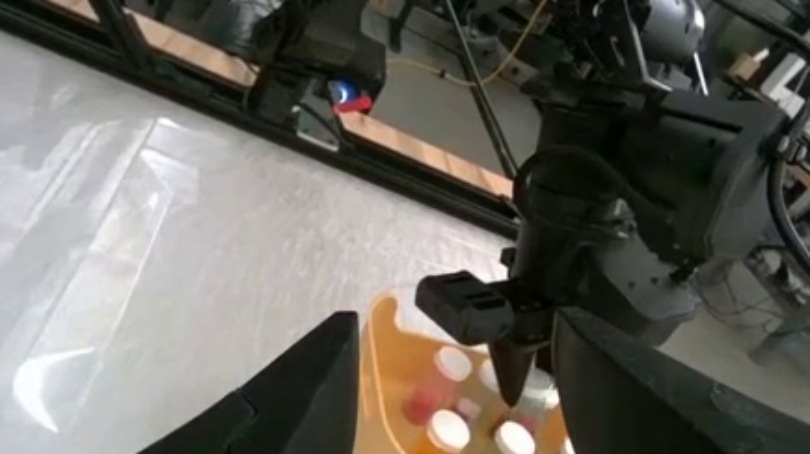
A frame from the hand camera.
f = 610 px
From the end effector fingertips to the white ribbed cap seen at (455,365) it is 31.7 centimetres.
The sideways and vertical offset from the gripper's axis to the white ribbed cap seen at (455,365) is 2.0 centimetres right and 17.1 centimetres down.
